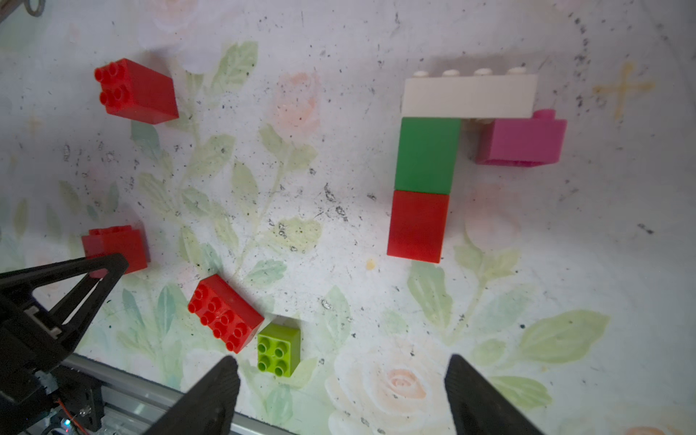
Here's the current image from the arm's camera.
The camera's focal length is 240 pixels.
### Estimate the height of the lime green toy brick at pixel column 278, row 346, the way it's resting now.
I'd say 2.3 cm.

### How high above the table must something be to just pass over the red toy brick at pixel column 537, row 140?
Its top is 3.2 cm up.

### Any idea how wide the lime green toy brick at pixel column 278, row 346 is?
roughly 3.5 cm

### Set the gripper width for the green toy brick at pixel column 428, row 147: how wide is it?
The green toy brick at pixel column 428, row 147: about 3.1 cm.

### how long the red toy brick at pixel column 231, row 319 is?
I'd guess 6.4 cm.

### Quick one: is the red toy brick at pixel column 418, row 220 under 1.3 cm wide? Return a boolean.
false

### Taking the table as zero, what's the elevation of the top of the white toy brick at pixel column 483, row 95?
It reaches 3.2 cm.

